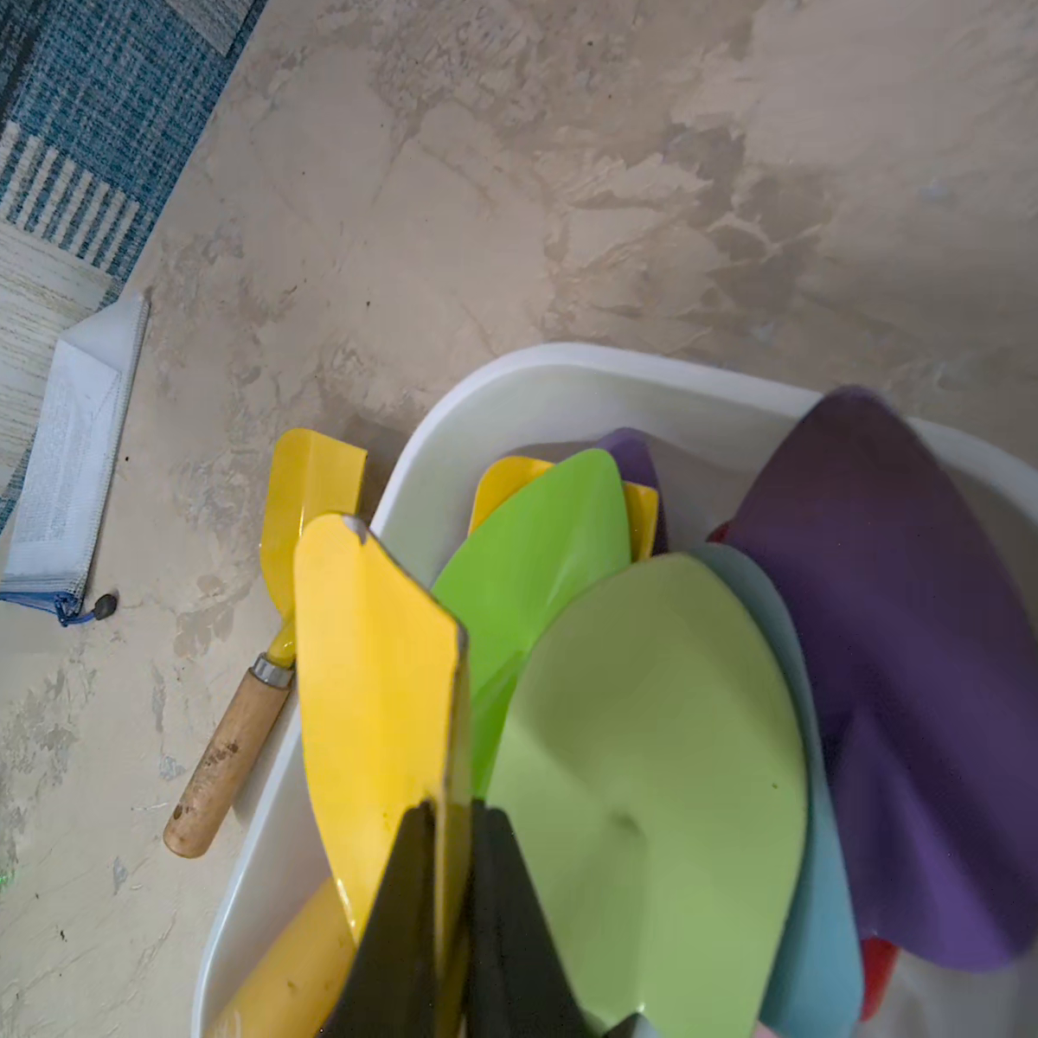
I'm wondering whether the purple blade at [908, 675] is less wide than 2.7 centimeters. (yes/no)
Answer:
No
